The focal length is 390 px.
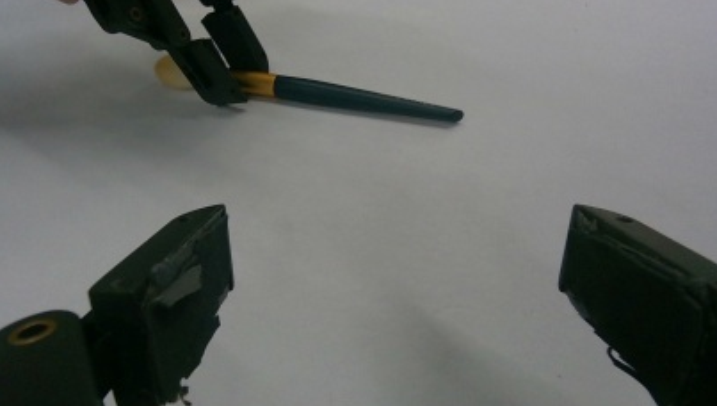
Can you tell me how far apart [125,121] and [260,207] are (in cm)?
11.0

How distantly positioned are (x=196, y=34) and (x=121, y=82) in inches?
2.61

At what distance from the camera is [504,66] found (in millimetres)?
235

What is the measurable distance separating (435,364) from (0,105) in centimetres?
28.8

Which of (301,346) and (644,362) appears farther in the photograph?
(301,346)

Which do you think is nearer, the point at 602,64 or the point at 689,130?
the point at 689,130

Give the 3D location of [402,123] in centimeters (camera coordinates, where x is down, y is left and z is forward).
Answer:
(-4.2, -2.4, 20.6)

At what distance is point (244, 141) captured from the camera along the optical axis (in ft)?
0.67

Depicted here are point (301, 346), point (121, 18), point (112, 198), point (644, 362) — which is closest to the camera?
point (644, 362)

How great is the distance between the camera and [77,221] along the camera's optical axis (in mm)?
176

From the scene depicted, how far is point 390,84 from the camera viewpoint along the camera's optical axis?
0.23m

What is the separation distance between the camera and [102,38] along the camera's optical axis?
280mm

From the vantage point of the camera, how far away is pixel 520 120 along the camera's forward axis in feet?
0.67

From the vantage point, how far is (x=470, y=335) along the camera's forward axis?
0.14 metres

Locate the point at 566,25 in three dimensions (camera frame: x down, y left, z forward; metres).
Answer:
(-0.121, -0.142, 0.263)

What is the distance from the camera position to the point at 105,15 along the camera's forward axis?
0.524ft

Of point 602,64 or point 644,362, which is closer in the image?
point 644,362

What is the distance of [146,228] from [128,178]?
3.6 centimetres

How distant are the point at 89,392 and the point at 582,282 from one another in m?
0.09

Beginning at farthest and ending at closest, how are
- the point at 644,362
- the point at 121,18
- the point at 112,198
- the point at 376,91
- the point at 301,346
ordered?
the point at 376,91, the point at 112,198, the point at 121,18, the point at 301,346, the point at 644,362

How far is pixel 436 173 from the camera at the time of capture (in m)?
0.18

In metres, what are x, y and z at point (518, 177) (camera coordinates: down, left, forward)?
(-0.012, -0.074, 0.179)

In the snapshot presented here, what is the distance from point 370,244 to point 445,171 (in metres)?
0.05
